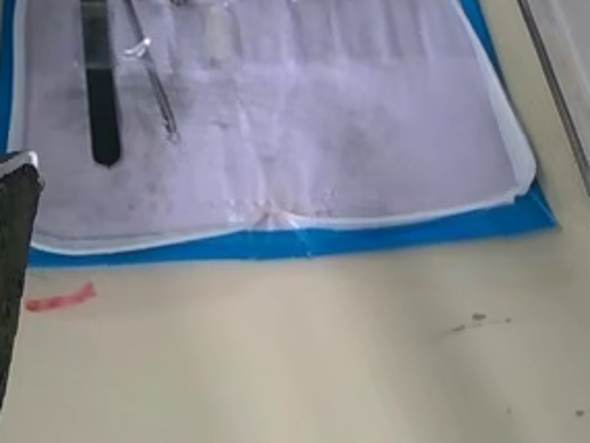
How far does the point at (85,52) lie from the point of view of this shot?
=> 273 mm
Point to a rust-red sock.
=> The camera can't see the rust-red sock from here.
